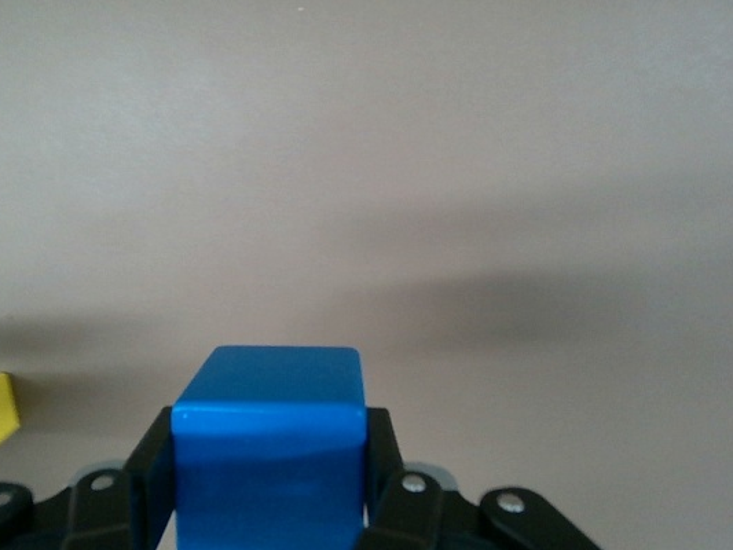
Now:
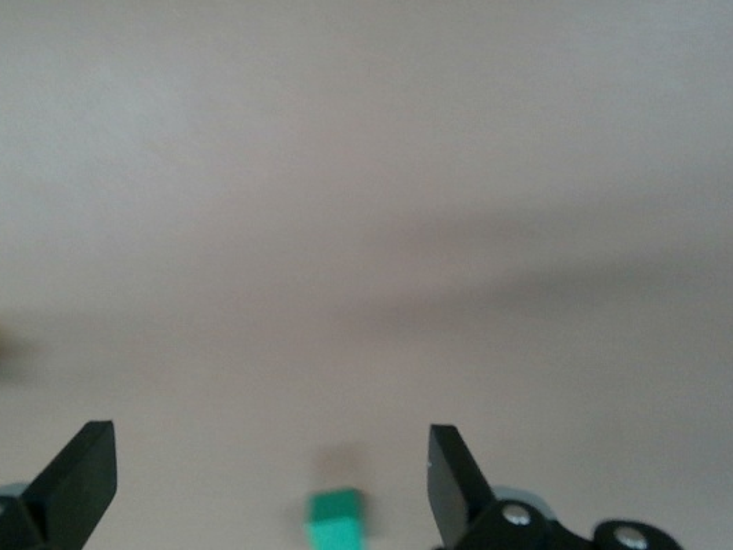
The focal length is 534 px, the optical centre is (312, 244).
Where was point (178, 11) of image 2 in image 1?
[307, 6]
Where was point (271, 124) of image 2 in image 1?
[419, 158]
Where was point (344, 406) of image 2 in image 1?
hidden
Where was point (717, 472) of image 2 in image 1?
out of view
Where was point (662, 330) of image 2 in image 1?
out of view
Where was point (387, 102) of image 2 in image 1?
[573, 138]
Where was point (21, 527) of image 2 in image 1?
on the gripper
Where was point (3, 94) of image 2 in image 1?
[70, 103]
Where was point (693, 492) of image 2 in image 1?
out of view
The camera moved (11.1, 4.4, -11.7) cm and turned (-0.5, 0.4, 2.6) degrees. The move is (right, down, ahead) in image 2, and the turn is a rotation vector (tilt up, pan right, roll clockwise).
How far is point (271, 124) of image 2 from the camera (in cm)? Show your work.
Same point in image 1: (419, 158)
Lens distortion: small
With the camera's turn undone = (419, 158) rotated by (0.5, -0.4, -2.6) degrees = (411, 149)
Disparity in x = 411 - 271 = 140 px
Pixels from centre = 411 - 312 = 99 px
Depth = (focal length * move right - pixels from centre * move ahead) / disparity = (534 * 11.1 - 99 * (-11.7)) / 140 = (5927.4 - (-1158.3)) / 140 = 7085.7 / 140 = 50.6 cm
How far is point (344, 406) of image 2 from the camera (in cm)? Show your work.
Same point in image 1: hidden, so can't triangulate
Depth ~ 54.9 cm
